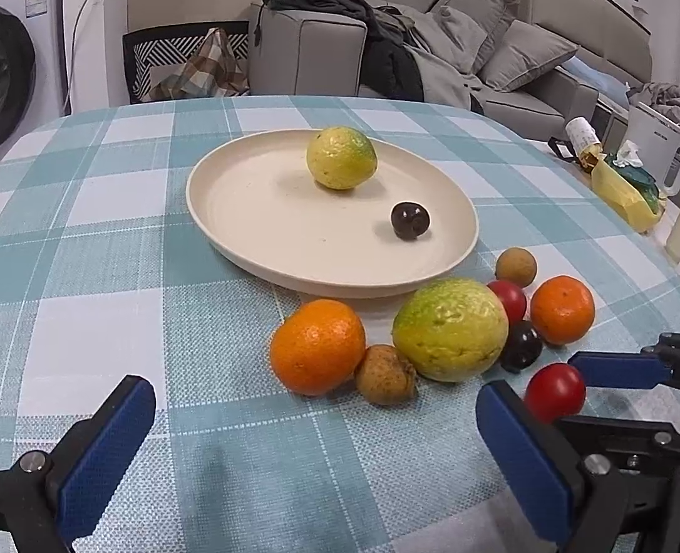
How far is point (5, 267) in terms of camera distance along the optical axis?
0.597 ft

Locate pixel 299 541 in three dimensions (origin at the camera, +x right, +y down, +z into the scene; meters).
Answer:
(-0.013, 0.097, 0.116)

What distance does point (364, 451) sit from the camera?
0.489 feet

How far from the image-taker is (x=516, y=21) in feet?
4.237

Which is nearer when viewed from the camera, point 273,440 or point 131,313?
point 273,440

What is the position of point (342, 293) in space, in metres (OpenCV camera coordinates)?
(0.001, 0.008, 0.187)

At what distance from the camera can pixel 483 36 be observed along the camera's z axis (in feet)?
3.992

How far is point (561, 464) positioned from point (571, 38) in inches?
109.63

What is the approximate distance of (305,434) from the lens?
15.1 cm

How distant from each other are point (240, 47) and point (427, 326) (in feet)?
5.512

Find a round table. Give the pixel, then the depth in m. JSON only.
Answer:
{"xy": [30, 275], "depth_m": 0.183}

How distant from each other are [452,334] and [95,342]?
168 millimetres

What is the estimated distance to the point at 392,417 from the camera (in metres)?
0.163

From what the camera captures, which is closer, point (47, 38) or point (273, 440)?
point (273, 440)

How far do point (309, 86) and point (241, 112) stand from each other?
0.599 meters

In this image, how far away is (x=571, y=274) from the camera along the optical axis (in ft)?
0.881

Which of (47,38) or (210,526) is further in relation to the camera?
(47,38)

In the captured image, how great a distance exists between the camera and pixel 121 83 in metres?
1.163
